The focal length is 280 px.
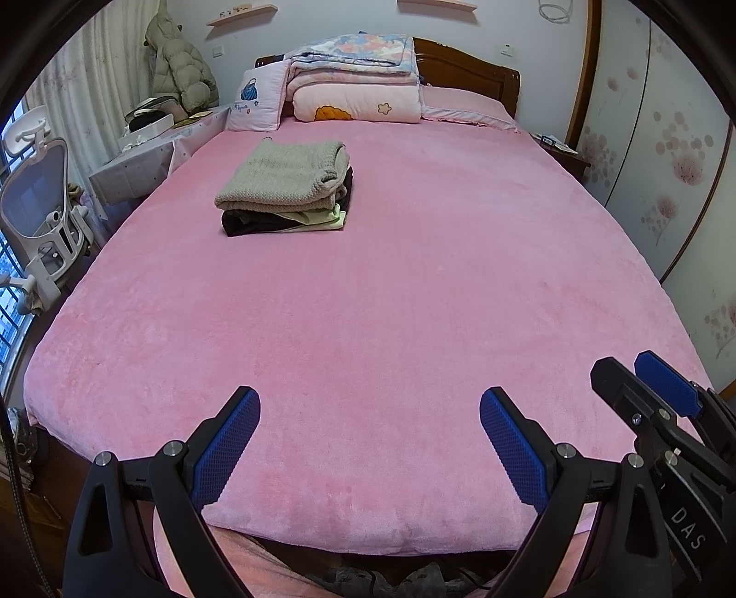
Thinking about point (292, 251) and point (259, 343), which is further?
point (292, 251)

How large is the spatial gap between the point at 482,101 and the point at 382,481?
192.4 centimetres

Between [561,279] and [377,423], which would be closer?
[377,423]

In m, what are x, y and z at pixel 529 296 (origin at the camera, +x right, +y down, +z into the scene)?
(0.289, -0.028, 0.447)

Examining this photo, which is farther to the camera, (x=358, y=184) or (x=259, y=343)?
(x=358, y=184)

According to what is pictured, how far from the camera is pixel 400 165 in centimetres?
78.7

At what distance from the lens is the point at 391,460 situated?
274 millimetres

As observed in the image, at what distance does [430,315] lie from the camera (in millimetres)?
412

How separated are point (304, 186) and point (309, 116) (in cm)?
96.4

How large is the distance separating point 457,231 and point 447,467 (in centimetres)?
46.3

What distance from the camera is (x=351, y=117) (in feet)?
3.712

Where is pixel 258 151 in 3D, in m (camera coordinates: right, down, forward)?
(-0.276, -0.409, 0.601)

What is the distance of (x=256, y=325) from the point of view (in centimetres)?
39.4

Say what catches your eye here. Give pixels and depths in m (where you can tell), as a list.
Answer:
- pillow [258, 104]: 1.016 m
- wardrobe [666, 152]
- bed [414, 299]: 0.433 m
- floor [391, 574]
- folded quilts [356, 80]: 1.003 m

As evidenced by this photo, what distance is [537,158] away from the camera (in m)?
0.995

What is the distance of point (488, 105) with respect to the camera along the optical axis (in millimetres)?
1281

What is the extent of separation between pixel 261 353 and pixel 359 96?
128.2 cm

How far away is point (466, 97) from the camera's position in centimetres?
128.5
